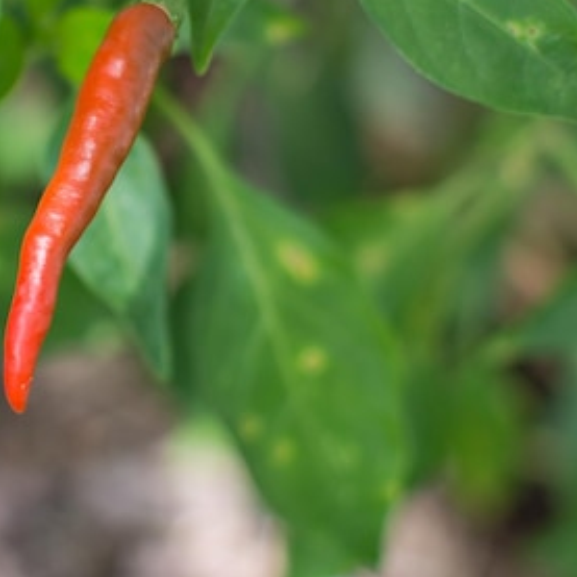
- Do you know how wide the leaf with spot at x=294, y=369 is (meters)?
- The estimated width of the leaf with spot at x=294, y=369 is 0.034 m.
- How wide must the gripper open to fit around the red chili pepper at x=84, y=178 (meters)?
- The red chili pepper at x=84, y=178 is roughly 0.007 m across.
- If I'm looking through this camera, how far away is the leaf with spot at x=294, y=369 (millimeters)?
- The distance from the camera to the leaf with spot at x=294, y=369 is 355 mm.
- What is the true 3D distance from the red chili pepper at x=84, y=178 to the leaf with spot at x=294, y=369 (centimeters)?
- Going straight from the red chili pepper at x=84, y=178 to the leaf with spot at x=294, y=369 covers 9.9 cm.
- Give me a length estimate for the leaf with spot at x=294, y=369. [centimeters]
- Along its longest axis, the leaf with spot at x=294, y=369 measures 7.2 cm.
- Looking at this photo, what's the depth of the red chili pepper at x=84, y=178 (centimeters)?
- Along the camera's viewing axis, the red chili pepper at x=84, y=178 is 26.8 cm out.
